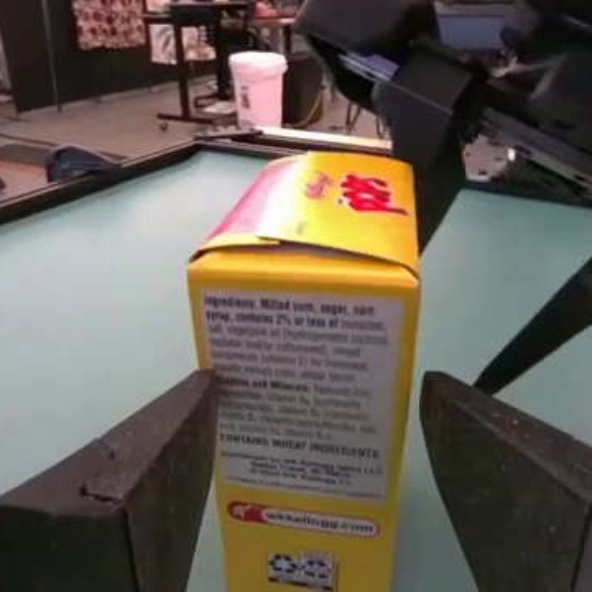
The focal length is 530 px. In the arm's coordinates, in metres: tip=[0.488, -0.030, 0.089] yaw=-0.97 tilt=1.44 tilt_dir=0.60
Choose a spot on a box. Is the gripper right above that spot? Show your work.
Box: at (303, 268)
Where the gripper would land: (321, 394)
Error right in the image ≈ -0.005 m
Error up in the image ≈ 0.001 m
Image right, in the arm's axes = (cos(yaw), sin(yaw)) = (cos(-0.97), sin(-0.97)) = (0.565, -0.825)
Image up, in the arm's axes = (-sin(yaw), cos(yaw)) = (0.825, 0.565)
Move = error right * image right + error up * image up = -0.005 * (0.565, -0.825) + 0.001 * (0.825, 0.565) = (-0.002, 0.005) m
New position = tip + move = (0.488, -0.030) + (-0.002, 0.005) = (0.486, -0.025) m
Distance to move = sqrt((-0.002)^2 + 0.005^2) = 0.005 m
Lined up (within 0.02 m)? 0.005 < 0.02, so yes
